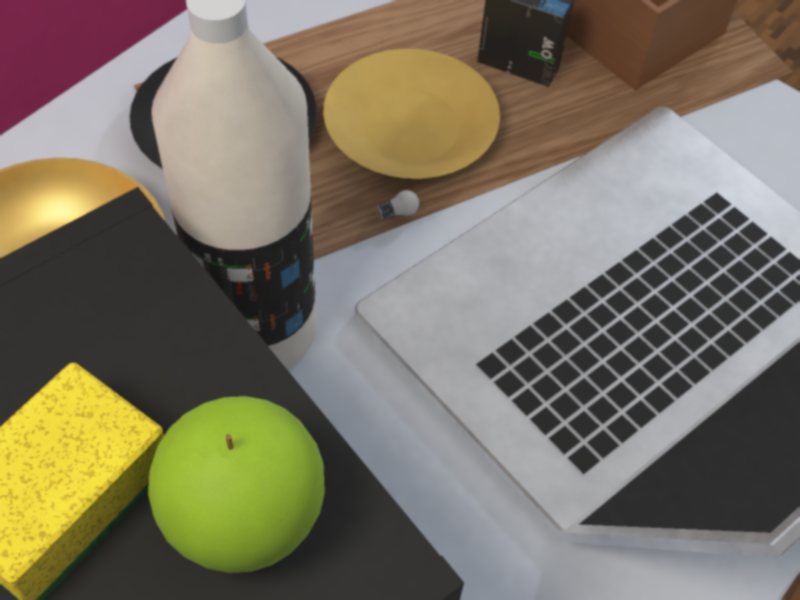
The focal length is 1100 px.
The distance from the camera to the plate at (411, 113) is 945 millimetres.
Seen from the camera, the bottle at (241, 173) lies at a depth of 613 millimetres.
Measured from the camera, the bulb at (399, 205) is 873 millimetres away.
